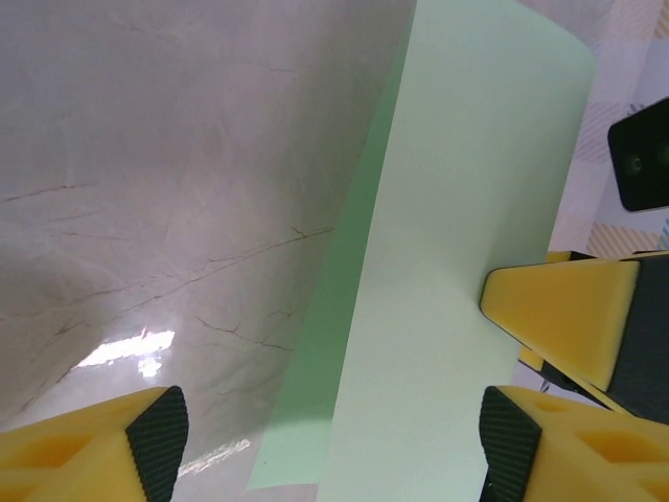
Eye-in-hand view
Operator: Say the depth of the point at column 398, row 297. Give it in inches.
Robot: The point at column 398, row 297 sits about 5.3 inches away.
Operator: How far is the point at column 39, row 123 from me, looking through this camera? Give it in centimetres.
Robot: Its depth is about 7.9 centimetres.
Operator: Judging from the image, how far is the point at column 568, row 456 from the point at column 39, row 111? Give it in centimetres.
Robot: Roughly 11.0 centimetres in a straight line.
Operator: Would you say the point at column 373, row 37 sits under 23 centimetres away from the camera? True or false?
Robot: true
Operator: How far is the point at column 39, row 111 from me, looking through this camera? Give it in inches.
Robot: It's about 3.1 inches away.
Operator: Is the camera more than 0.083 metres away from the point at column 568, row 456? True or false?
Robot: false
